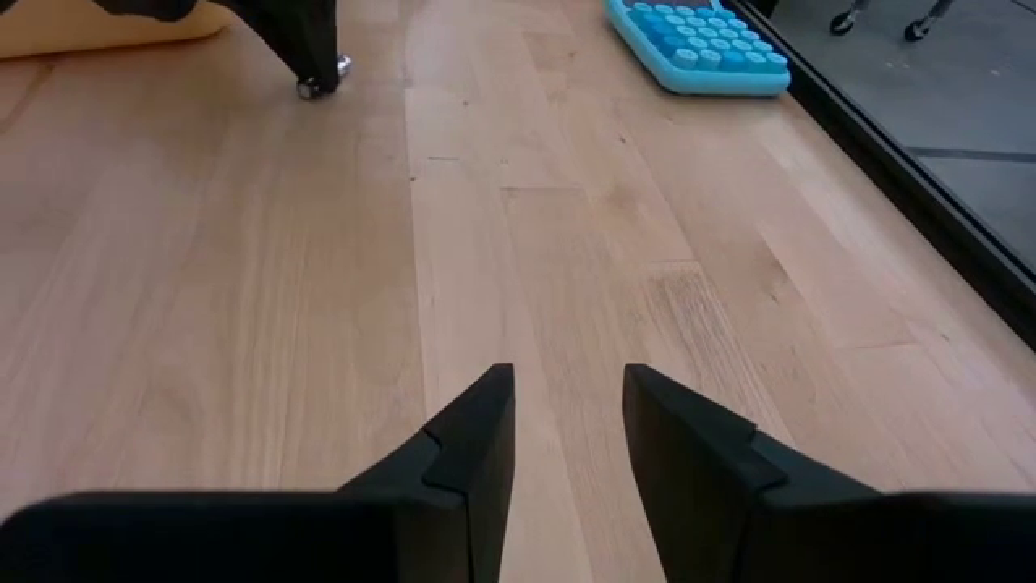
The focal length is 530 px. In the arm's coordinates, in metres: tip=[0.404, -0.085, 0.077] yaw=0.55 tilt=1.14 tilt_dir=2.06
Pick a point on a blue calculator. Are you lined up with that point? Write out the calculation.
Blue calculator: pixel (706, 57)
Where the gripper would land, going straight down: (517, 527)
Gap right in the picture ~ 0.124 m
Gap up in the picture ~ 0.310 m
Picture right, in the arm's axes = (cos(yaw), sin(yaw)) = (cos(0.55), sin(0.55)) = (0.853, 0.523)
Picture up, in the arm's axes = (-sin(yaw), cos(yaw)) = (-0.523, 0.853)
Move = gap right * picture right + gap up * picture up = 0.124 * (0.853, 0.523) + 0.310 * (-0.523, 0.853) = (-0.056, 0.329) m
New position = tip + move = (0.404, -0.085) + (-0.056, 0.329) = (0.348, 0.244) m
Distance to move = sqrt((-0.056)**2 + 0.329**2) = 0.334 m
Lined up (within 0.02 m)? 0.334 >= 0.02, so no
